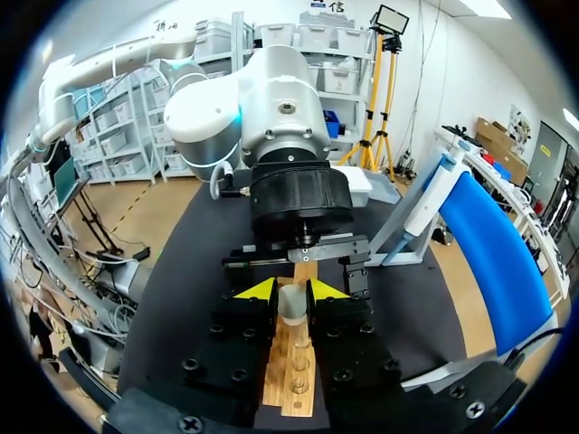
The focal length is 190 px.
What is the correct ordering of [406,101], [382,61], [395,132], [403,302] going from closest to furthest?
1. [403,302]
2. [382,61]
3. [406,101]
4. [395,132]

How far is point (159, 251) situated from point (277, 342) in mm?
1498

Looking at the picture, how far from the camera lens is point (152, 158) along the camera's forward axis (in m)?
2.010

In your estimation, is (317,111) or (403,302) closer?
(317,111)

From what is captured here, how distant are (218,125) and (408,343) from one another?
1.489 feet

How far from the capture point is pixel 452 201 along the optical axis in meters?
0.181

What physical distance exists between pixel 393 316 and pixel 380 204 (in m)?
0.344

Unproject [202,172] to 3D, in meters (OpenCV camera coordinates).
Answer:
(-0.146, -0.062, 0.277)

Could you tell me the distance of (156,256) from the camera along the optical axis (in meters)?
1.239

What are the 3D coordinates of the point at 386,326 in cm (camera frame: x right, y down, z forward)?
(17.0, 21.1, 27.0)

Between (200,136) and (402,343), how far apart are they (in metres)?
0.449

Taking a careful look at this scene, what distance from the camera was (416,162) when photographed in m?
2.282

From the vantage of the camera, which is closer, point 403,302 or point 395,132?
point 403,302

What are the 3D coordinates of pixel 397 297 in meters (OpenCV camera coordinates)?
(0.209, 0.174, 0.313)

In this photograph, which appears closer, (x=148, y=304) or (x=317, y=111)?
(x=317, y=111)

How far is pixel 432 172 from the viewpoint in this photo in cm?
21.1

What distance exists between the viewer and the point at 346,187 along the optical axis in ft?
0.362

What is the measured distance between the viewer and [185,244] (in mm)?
417

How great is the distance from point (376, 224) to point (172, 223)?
171.7 centimetres

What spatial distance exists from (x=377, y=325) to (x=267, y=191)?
0.324 meters

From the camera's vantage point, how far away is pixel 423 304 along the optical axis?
29.1 centimetres

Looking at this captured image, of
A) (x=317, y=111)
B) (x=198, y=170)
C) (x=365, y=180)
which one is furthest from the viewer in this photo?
(x=365, y=180)

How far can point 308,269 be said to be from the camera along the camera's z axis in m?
0.280
